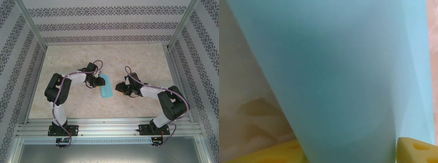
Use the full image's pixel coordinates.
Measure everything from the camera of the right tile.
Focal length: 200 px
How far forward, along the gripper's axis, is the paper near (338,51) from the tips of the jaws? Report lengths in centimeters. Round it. 1 centimeter along the approach axis.
